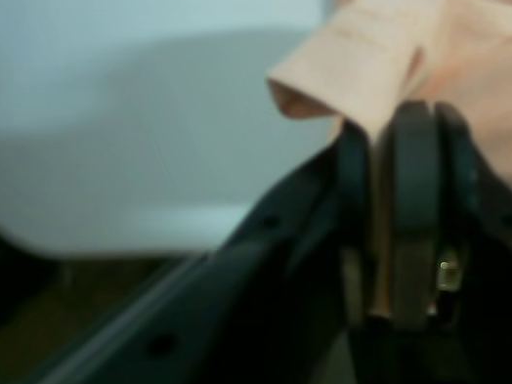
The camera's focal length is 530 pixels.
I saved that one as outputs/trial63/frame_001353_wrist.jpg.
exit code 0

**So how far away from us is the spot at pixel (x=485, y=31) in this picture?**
5.9 inches

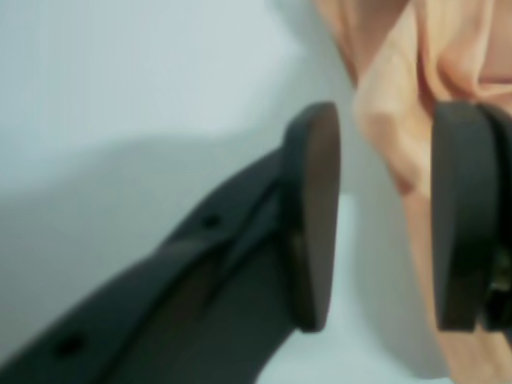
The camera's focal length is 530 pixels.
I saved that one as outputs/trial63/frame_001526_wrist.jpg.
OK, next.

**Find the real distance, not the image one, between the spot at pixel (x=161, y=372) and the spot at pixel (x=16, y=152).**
7.7 inches

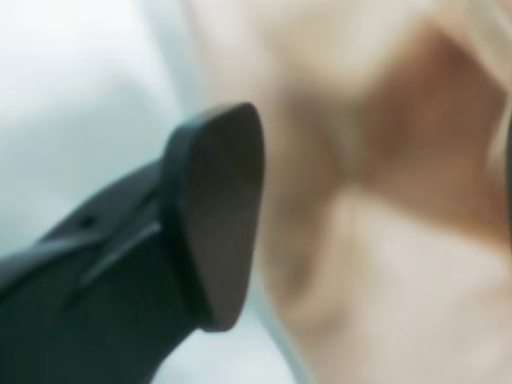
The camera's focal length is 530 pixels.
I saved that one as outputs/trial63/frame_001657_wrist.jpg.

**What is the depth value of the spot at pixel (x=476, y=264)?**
5.7 inches

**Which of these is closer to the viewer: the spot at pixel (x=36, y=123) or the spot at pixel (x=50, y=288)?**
the spot at pixel (x=50, y=288)

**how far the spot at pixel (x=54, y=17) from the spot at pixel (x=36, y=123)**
1.3 inches

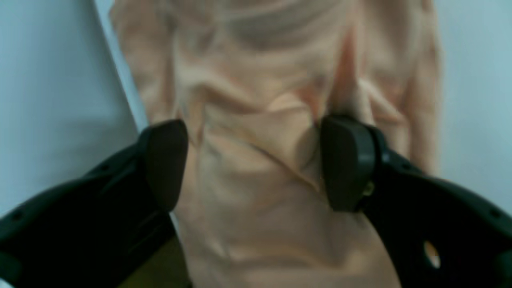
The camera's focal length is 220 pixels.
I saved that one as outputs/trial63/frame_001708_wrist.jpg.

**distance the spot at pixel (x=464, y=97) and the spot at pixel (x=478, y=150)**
1.1 inches

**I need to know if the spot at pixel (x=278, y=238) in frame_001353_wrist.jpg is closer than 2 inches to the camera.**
nope

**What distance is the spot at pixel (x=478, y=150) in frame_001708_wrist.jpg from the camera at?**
4.0 inches

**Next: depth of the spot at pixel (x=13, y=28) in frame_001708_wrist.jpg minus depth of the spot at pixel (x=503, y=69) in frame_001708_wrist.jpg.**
6.0 inches

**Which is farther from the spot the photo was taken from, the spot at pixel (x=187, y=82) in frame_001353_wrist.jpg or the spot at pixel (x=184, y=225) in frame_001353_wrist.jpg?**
the spot at pixel (x=184, y=225) in frame_001353_wrist.jpg

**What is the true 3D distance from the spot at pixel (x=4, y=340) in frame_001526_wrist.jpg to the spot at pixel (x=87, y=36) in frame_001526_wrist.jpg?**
5.8 inches

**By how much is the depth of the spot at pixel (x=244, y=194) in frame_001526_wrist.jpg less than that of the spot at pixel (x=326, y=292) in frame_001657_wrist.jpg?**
2.4 inches

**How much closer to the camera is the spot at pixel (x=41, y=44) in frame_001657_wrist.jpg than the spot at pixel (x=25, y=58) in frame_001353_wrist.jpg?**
3.1 inches

